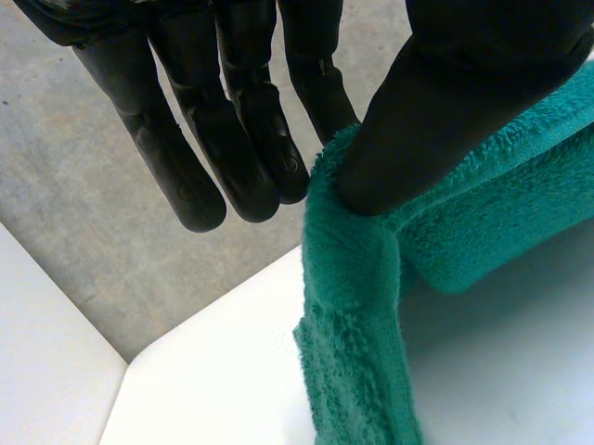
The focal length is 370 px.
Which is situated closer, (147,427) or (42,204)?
(147,427)

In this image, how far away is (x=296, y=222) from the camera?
2.355 feet

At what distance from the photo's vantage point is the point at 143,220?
650mm

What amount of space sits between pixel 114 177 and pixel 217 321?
0.305 meters

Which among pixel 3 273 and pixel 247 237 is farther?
pixel 247 237

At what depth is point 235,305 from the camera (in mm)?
644

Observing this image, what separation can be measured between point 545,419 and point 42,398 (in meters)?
0.535

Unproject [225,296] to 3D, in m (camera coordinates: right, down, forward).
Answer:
(-0.138, 0.136, 0.700)

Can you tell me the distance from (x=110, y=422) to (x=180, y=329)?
0.614 ft

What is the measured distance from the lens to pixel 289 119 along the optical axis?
67.7cm

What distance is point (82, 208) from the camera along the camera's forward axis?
0.623 meters

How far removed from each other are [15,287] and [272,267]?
1.330 ft

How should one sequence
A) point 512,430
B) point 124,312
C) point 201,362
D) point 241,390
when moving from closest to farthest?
point 512,430 < point 241,390 < point 201,362 < point 124,312

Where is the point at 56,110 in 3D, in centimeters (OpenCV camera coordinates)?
(-39.2, -18.7, 58.6)

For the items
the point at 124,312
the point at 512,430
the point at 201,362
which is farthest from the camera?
the point at 124,312

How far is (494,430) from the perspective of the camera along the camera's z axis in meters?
0.230

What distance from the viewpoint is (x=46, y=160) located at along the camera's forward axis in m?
0.596

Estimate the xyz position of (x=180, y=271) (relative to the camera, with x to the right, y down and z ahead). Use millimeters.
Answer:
(-220, 86, 683)

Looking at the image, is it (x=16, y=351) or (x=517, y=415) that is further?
(x=16, y=351)

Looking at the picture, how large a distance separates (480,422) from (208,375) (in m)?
0.366

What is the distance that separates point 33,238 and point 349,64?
64.0 cm

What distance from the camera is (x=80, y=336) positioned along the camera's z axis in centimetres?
59.9

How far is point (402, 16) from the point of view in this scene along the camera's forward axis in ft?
2.264
